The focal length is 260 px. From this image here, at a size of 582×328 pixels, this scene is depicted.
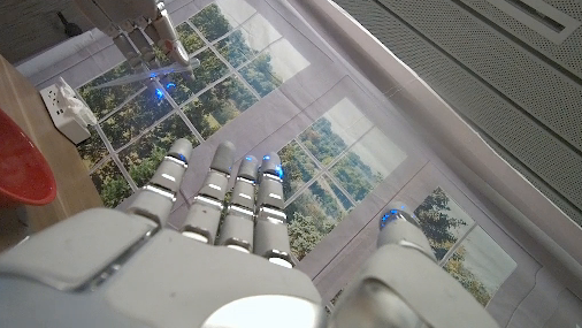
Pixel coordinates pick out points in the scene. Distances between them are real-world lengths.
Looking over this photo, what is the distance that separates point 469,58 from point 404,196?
0.985 m

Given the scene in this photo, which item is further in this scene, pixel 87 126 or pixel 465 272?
pixel 87 126

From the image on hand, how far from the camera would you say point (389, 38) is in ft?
5.051

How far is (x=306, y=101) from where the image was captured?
0.748m

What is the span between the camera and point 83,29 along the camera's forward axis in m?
1.607

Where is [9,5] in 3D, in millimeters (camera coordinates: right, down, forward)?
(-1449, -750, 1322)

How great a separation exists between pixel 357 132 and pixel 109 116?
0.688 m

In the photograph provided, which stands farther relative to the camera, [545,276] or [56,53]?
[56,53]

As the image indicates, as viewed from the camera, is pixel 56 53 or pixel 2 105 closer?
pixel 2 105

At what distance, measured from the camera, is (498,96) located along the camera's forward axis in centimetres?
125.3

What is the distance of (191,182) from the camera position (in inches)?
24.89

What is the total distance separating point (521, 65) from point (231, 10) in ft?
3.881

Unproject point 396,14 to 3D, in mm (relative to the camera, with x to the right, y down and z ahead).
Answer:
(556, -730, 1462)

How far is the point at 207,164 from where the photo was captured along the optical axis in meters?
0.653

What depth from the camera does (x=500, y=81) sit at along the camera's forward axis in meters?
1.223

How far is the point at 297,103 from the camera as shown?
29.32 inches

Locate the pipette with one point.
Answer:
[131, 81]

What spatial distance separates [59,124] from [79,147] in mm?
72
